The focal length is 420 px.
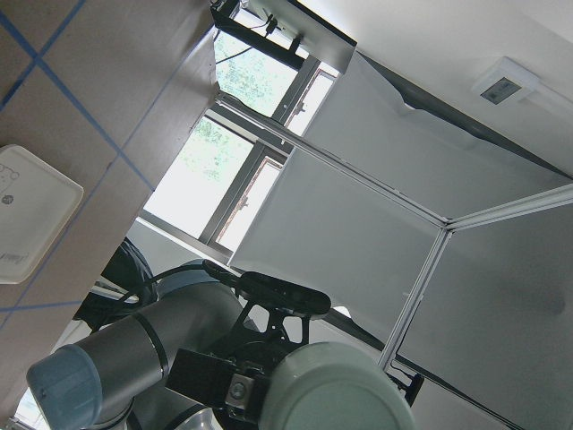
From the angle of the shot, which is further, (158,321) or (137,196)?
(137,196)

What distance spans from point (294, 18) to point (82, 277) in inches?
35.02

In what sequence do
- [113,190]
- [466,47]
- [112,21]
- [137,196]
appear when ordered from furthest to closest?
[466,47]
[137,196]
[113,190]
[112,21]

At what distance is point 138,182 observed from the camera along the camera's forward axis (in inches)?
45.83

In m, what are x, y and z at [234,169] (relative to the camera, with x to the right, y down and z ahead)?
(-0.356, -0.319, 2.822)

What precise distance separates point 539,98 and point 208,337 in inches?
107.79

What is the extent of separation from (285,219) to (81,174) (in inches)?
73.34

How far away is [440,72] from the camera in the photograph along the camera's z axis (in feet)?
8.945

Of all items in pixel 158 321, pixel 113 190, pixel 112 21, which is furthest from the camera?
pixel 113 190

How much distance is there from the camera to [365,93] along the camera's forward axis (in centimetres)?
292.9

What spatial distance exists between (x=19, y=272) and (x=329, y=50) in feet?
2.921

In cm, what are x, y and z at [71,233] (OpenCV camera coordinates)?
(-48.9, 3.8, 94.2)

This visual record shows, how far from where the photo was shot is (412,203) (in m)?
1.437

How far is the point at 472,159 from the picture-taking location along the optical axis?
9.711 feet

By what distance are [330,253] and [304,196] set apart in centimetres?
40.5

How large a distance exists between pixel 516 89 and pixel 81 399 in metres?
2.758

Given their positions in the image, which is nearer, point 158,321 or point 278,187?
point 158,321

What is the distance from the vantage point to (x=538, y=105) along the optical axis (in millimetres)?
2560

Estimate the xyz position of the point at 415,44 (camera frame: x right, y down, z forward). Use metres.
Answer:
(0.809, -1.080, 2.600)

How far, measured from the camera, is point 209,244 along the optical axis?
2.721 metres

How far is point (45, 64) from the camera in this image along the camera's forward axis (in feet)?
1.899

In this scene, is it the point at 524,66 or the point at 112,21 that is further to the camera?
the point at 524,66

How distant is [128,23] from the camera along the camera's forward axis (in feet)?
2.336
